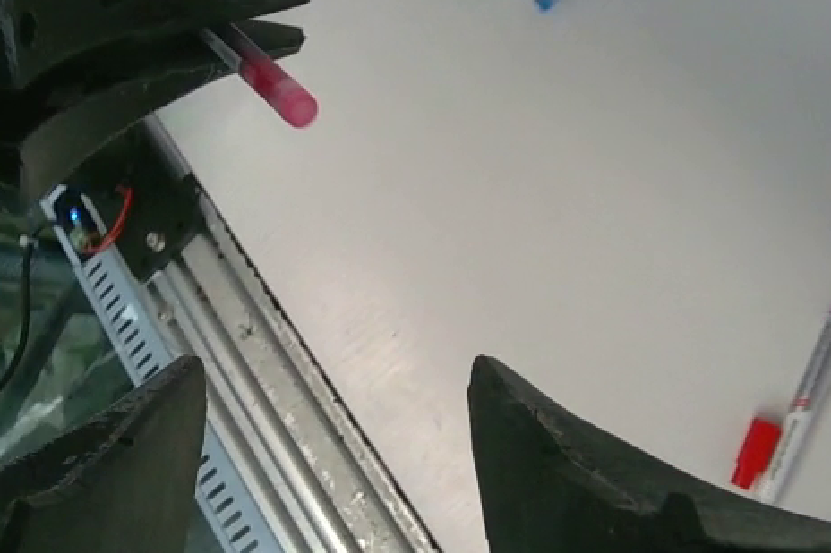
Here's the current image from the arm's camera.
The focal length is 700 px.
I want a half-size crop that includes the red pen cap at pixel (x=762, y=437). Which half do I discard, left or right?

Left

Counting everything to the gripper's right as seen by the camera, is the red pen cap at pixel (x=762, y=437) one of the things counted?

Yes

